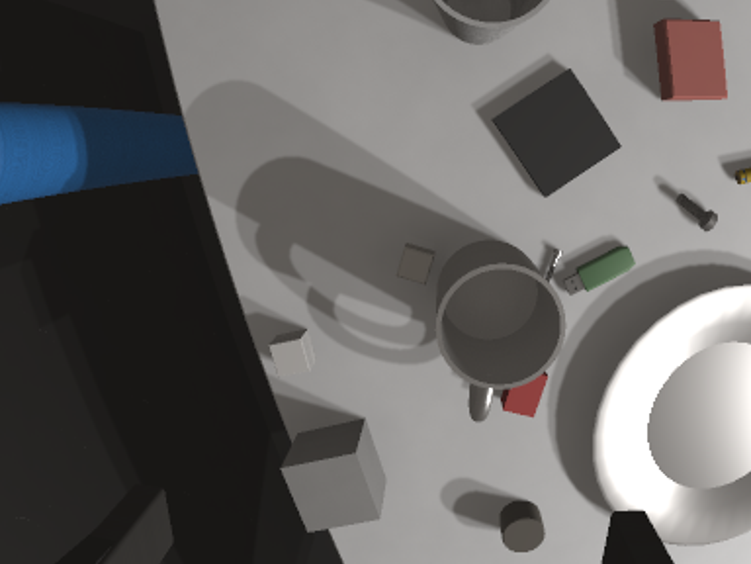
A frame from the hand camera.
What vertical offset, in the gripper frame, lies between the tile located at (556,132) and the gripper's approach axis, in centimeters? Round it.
up by 11
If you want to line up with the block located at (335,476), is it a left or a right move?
left
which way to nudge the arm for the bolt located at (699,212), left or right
right
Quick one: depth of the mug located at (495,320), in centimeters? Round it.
42
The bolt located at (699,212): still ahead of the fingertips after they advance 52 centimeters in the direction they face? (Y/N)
N.
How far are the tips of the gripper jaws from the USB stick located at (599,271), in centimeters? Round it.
31
